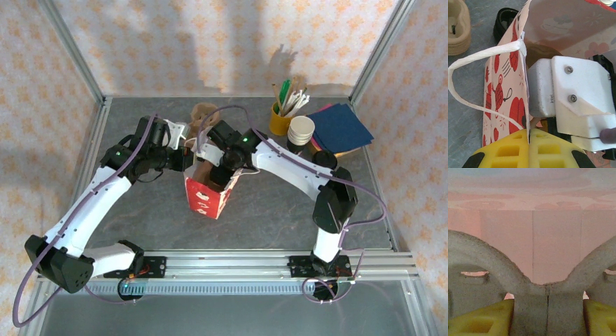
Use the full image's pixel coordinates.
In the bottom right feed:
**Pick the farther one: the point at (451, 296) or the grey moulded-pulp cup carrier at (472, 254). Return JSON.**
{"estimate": "point at (451, 296)"}

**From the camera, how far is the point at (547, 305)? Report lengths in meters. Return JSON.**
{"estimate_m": 0.069}

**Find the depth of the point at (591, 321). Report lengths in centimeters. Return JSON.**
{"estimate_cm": 7.0}

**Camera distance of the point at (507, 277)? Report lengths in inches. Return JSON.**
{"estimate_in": 2.6}

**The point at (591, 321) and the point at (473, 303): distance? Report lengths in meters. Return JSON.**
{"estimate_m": 0.064}

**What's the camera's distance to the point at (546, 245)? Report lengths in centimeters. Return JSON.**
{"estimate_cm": 23.0}

